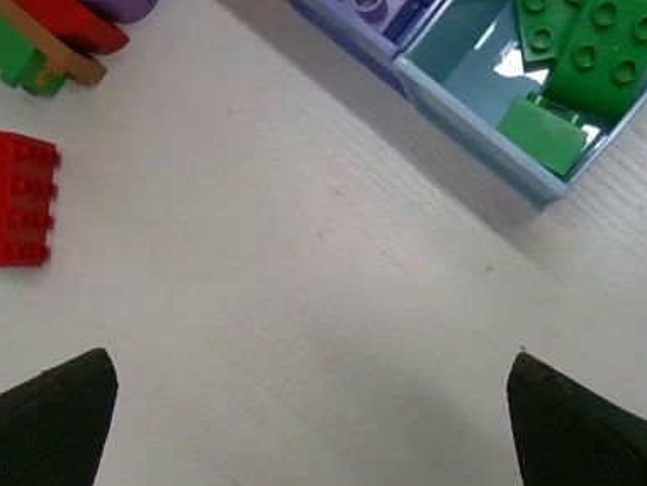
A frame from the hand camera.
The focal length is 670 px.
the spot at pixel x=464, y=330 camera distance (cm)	29.8
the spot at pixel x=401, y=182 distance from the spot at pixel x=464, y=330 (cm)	7.3
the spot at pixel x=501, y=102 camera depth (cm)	29.3
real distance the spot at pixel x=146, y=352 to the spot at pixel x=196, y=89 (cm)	13.2
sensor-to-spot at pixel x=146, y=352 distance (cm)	33.2
